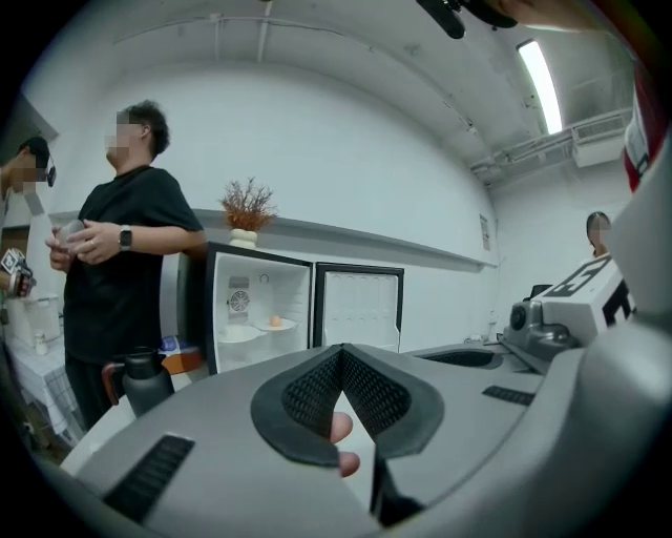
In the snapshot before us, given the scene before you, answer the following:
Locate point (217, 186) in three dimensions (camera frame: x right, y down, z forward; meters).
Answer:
(-0.631, -0.426, 0.668)

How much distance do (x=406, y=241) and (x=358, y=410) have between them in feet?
4.01

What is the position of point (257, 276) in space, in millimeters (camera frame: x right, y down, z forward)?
(-350, 44, 654)

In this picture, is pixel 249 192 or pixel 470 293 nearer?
pixel 249 192

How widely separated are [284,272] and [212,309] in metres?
0.40

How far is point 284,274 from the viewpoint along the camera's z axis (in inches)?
27.51

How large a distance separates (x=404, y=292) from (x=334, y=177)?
1073 millimetres

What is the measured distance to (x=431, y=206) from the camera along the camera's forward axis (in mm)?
1319

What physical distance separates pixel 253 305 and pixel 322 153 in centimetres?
98.8

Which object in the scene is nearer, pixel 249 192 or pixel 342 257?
pixel 249 192

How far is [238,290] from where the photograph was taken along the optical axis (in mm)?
567

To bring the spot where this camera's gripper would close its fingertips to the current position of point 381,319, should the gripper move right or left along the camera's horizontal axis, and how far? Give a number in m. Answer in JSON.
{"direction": "right", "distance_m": 0.194}

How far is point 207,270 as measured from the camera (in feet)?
0.98

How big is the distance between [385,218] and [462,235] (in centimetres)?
122.4

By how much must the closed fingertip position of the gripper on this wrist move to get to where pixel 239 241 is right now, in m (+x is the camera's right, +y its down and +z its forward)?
(-0.339, -0.141, 0.377)

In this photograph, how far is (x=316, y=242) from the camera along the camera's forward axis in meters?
1.03

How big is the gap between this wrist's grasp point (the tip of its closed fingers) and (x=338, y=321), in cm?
56.1

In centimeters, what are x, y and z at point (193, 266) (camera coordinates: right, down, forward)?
(-52.0, -0.2, 45.9)

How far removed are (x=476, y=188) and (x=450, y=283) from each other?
1.83m

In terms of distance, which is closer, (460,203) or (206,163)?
(206,163)

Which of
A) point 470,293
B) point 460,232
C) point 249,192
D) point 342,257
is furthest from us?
point 470,293

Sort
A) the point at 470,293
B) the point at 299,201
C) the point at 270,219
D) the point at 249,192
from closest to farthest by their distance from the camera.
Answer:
1. the point at 249,192
2. the point at 270,219
3. the point at 299,201
4. the point at 470,293

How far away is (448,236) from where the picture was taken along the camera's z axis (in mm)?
1416

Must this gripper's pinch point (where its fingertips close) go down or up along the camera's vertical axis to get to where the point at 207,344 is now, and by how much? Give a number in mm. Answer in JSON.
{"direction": "down", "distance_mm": 125}

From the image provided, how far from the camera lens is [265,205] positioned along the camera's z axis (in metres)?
0.54

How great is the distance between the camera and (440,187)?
143.7 centimetres

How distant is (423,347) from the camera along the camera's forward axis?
1393 mm
